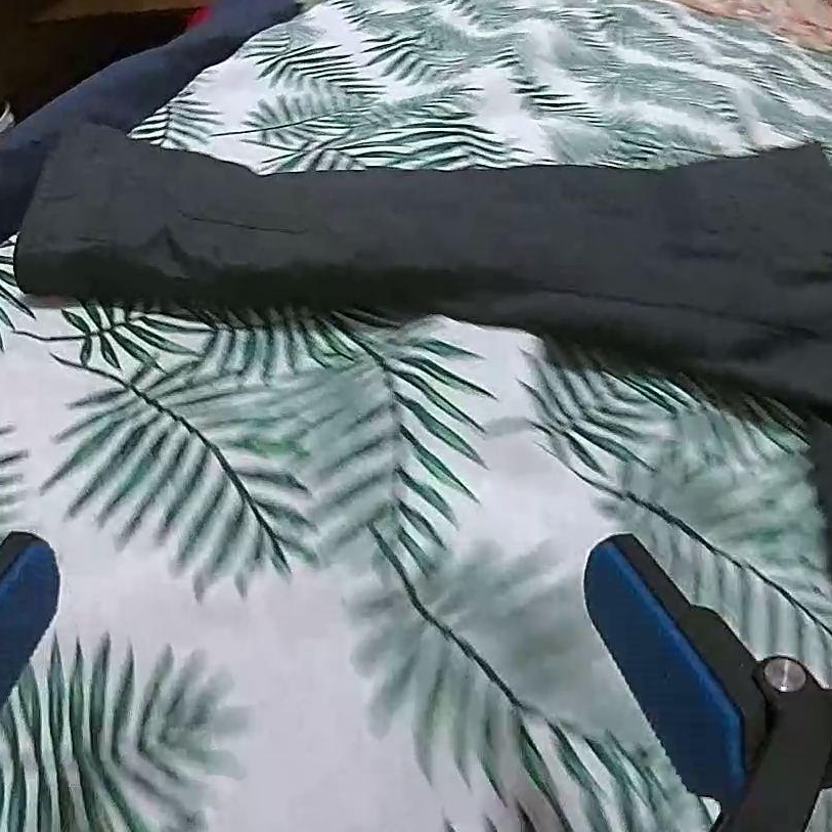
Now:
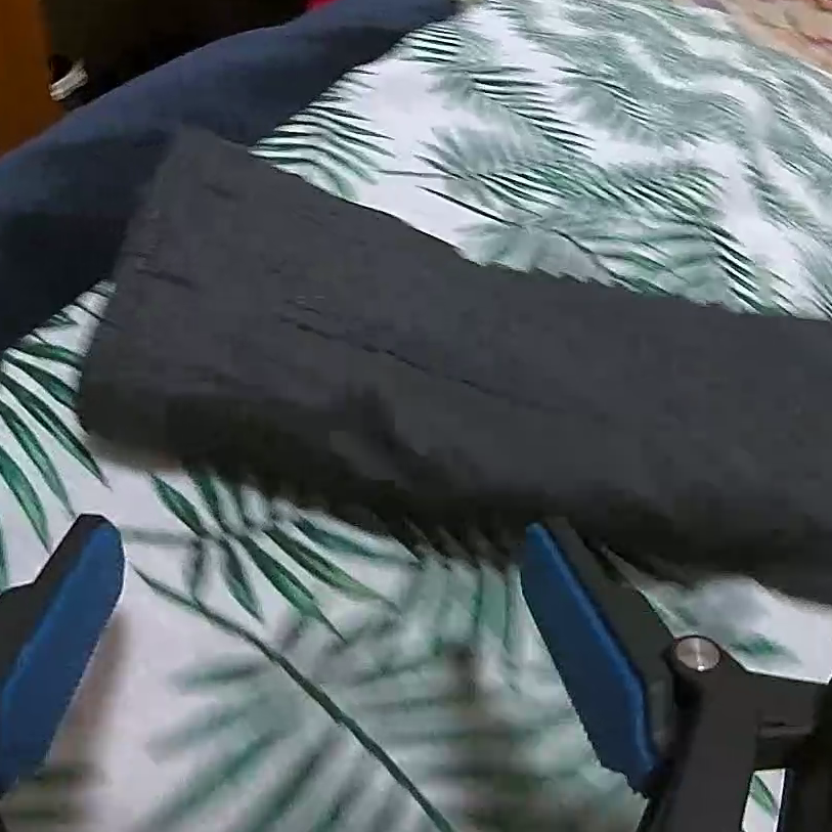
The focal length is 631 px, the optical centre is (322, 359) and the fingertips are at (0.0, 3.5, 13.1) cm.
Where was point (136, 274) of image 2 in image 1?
[42, 200]
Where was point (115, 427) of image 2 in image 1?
[36, 282]
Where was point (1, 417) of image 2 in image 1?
out of view
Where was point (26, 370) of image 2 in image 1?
out of view
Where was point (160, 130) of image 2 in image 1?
[59, 130]
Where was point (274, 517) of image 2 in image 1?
[129, 319]
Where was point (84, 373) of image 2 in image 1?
[16, 257]
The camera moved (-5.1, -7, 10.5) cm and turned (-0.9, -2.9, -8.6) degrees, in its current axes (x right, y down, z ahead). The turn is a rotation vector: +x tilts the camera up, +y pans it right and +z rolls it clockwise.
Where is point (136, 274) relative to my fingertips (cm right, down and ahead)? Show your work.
Match in image 1: (42, 200)
Lens distortion: too large to triangulate
Depth by eye ≈ 15.1 cm
Right of the camera ≈ -4.6 cm
Down from the camera ≈ -2.1 cm
From the fingertips = (right, down, depth) − fingertips = (-4.6, -2.1, 15.1) − (0.0, 3.5, 13.1) = (-4.6, -5.6, 2.0) cm
Between the fingers? no
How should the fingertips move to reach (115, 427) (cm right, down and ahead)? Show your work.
Match in image 1: (36, 282)
Lens distortion: too large to triangulate
Depth by eye ≈ 14.5 cm
Right of the camera ≈ -5.0 cm
Down from the camera ≈ 1.6 cm
From the fingertips = (right, down, depth) − fingertips = (-5.0, 1.6, 14.5) − (0.0, 3.5, 13.1) = (-5.0, -1.9, 1.4) cm
Between the fingers? no
